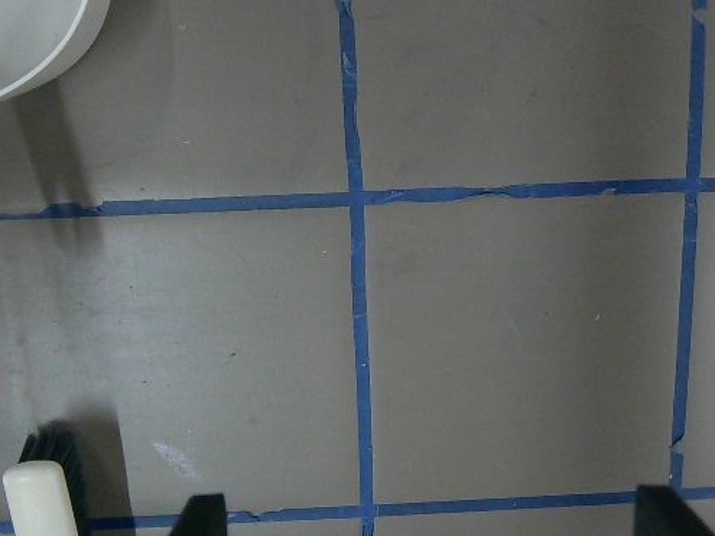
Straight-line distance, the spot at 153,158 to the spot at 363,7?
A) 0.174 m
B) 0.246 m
A
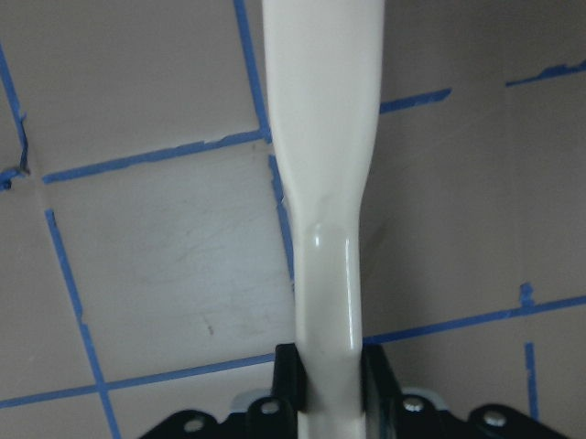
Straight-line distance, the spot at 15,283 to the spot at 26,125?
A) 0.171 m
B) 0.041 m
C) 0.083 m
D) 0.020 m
A
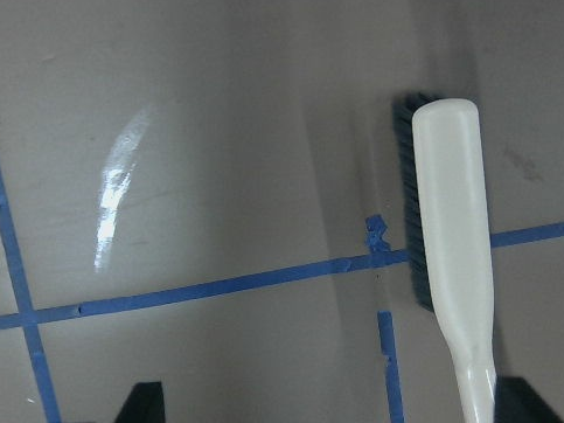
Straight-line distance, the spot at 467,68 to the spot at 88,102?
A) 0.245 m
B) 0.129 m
A
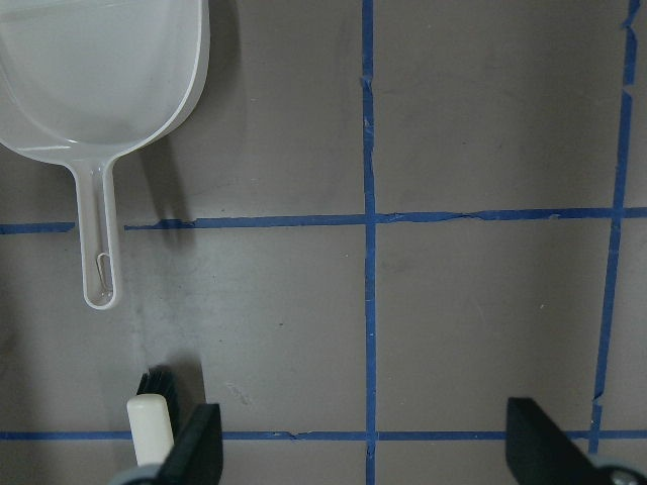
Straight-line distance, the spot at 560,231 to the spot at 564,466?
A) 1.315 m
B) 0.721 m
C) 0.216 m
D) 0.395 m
D
